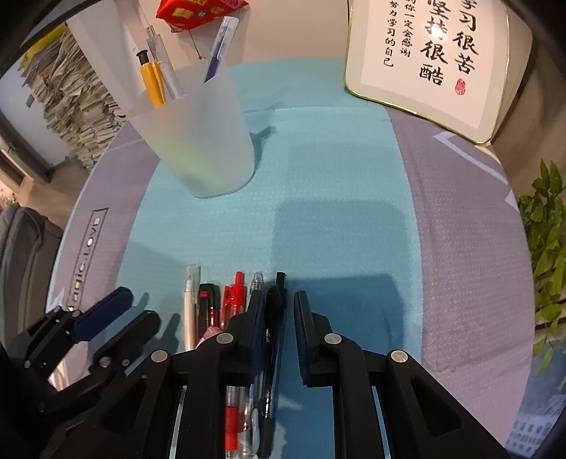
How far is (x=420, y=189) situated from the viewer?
149 mm

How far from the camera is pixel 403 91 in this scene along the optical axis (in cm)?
17.1

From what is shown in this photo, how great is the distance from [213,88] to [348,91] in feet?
0.631

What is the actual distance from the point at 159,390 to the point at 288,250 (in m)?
0.115

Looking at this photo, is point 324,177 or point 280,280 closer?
point 280,280

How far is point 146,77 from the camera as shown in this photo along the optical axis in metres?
0.102

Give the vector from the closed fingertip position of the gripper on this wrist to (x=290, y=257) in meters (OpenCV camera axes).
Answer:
(0.005, -0.025, 0.016)

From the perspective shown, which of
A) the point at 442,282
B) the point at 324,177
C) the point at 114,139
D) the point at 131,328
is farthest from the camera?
the point at 114,139

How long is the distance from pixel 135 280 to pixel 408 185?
244 mm

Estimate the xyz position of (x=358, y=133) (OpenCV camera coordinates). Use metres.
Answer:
(0.073, -0.102, 0.180)

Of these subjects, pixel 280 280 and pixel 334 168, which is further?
pixel 334 168

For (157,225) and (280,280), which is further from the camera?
(157,225)

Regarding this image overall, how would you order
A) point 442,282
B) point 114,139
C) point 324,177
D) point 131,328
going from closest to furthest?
1. point 131,328
2. point 442,282
3. point 324,177
4. point 114,139

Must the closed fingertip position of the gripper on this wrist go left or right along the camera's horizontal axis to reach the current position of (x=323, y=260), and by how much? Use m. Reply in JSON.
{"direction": "right", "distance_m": 0.027}

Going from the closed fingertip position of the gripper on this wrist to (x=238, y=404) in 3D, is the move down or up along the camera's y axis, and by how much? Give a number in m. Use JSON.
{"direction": "down", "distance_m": 0.065}

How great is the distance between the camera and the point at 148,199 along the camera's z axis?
7.48 inches

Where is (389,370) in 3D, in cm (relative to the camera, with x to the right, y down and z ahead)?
(3.9, 4.6, 6.1)

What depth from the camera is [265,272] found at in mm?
143

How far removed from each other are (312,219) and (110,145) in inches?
14.43

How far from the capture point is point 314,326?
88 mm

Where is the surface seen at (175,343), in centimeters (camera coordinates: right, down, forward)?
(-7.6, 7.4, 13.2)

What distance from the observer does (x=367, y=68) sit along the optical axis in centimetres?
17.3

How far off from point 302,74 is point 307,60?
6.5cm

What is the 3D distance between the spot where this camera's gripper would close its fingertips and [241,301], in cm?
2.7

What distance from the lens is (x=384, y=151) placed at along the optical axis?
169 millimetres

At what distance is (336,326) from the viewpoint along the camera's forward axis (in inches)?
4.85

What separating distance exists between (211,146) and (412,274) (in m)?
0.158
